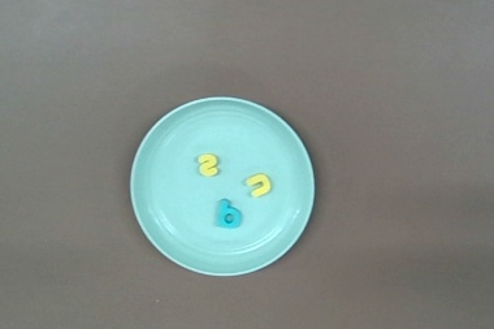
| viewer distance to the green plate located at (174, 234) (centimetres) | 56.9 |
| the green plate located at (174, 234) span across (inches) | 7.9 |
